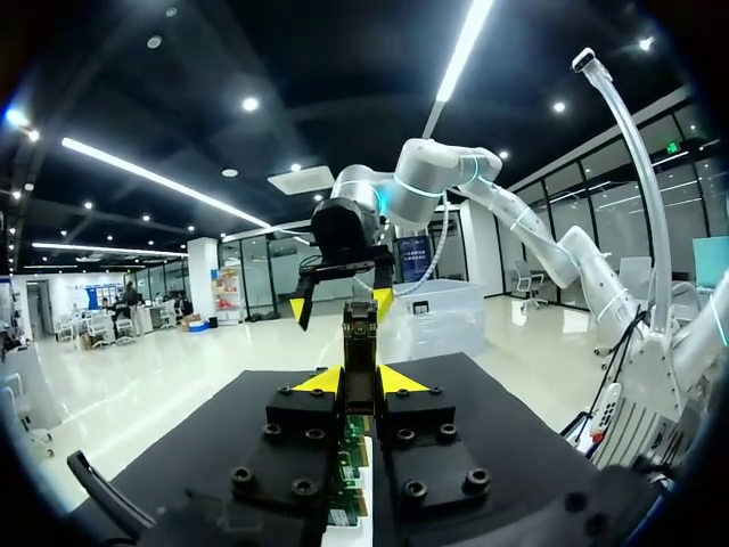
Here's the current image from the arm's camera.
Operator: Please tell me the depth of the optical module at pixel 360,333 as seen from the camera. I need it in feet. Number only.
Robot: 0.4
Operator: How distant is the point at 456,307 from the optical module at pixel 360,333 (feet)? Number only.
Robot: 7.8
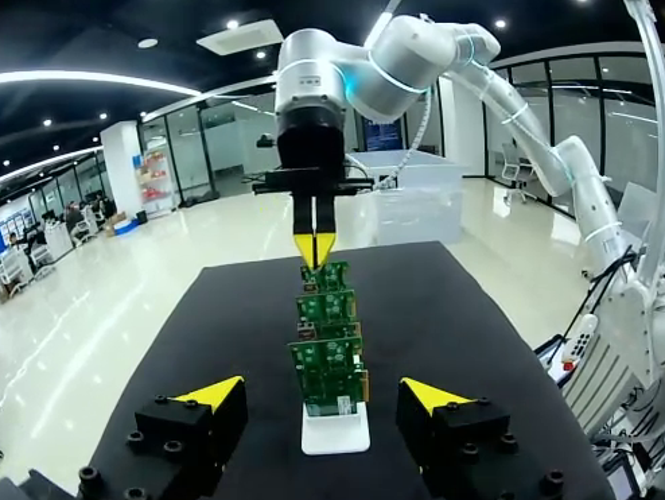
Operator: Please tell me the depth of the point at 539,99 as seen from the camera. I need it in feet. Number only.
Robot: 10.6
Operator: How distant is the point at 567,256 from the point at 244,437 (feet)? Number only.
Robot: 10.5
